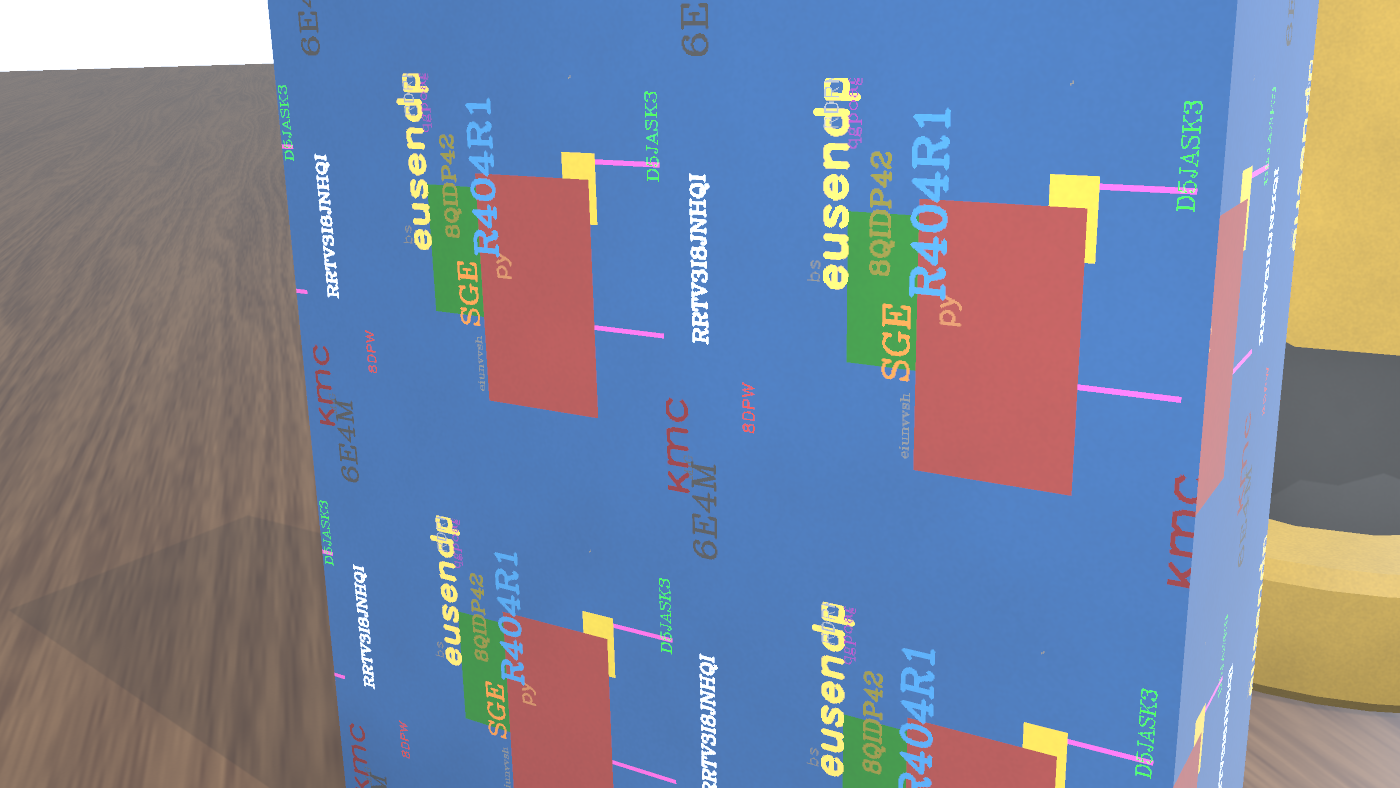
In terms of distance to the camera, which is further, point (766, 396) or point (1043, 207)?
point (766, 396)

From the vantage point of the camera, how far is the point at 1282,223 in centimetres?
20.6

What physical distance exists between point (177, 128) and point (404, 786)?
2.018 m

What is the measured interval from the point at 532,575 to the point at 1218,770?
11.6cm

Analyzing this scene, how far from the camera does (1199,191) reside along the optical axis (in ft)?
0.547

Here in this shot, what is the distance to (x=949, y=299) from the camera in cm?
18.7

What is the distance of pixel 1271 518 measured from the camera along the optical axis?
35.4 cm

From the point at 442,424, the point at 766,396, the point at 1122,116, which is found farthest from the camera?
the point at 442,424

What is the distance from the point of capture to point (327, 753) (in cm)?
32.0

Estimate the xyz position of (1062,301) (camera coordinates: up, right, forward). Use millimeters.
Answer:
(12, 47, 179)

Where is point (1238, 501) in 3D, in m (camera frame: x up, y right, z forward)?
(-0.016, 0.079, 0.203)

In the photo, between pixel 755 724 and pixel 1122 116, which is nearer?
pixel 1122 116

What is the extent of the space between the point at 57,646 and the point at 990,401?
29.3 cm

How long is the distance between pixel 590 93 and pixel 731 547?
0.073m

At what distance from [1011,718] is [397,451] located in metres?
0.117

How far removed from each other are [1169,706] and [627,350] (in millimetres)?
94

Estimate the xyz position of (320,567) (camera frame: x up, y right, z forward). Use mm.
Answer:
(-53, -117, 427)

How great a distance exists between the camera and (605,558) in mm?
230

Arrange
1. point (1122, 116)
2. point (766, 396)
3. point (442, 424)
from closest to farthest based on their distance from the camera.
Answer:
point (1122, 116), point (766, 396), point (442, 424)

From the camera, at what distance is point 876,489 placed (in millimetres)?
200

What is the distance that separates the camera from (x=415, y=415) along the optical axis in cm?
24.5

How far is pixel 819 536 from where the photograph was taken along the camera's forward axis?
20.7 cm
